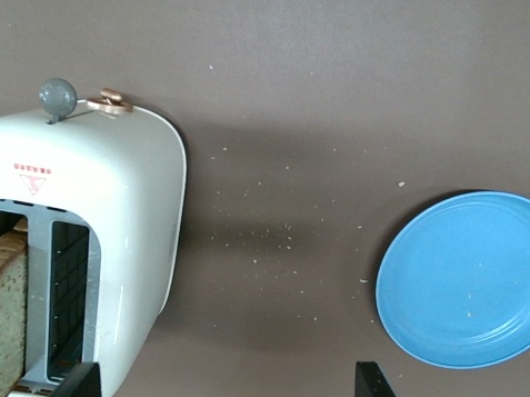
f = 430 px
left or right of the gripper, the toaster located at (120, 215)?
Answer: Left.
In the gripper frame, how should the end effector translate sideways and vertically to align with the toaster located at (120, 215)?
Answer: Left by 7.8 cm, up by 4.8 cm.
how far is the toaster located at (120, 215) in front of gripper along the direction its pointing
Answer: 11.7 cm.
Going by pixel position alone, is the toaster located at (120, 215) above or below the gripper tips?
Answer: Above.
